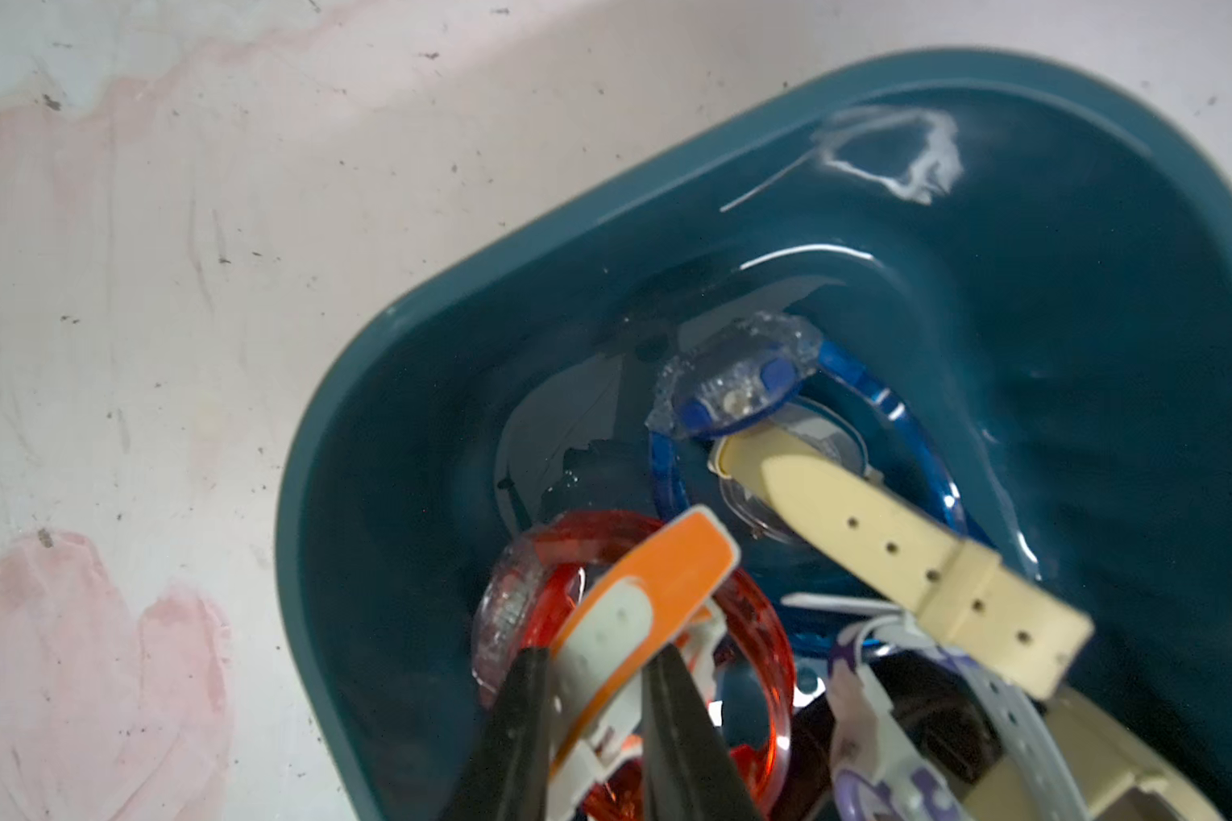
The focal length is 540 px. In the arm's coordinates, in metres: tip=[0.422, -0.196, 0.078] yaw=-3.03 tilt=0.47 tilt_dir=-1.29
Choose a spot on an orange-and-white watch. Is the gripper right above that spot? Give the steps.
Orange-and-white watch: at (639, 595)
Going straight down, the gripper lands at: (597, 677)
Offset right in the image ≈ 0.008 m
Offset up in the image ≈ 0.017 m
Image right, in the arm's axes = (cos(yaw), sin(yaw)) = (cos(-3.03), sin(-3.03)) = (-0.994, -0.111)
Image up, in the arm's axes = (-sin(yaw), cos(yaw)) = (0.111, -0.994)
Move = offset right × image right + offset up × image up = 0.008 × (-0.994, -0.111) + 0.017 × (0.111, -0.994) = (-0.006, -0.018) m
Goal = tip + move = (0.422, -0.196) + (-0.006, -0.018) = (0.416, -0.214) m
Distance to move = √((-0.006)² + (-0.018)²) = 0.019 m
Lined up (within 0.02 m)? 0.019 < 0.02, so yes
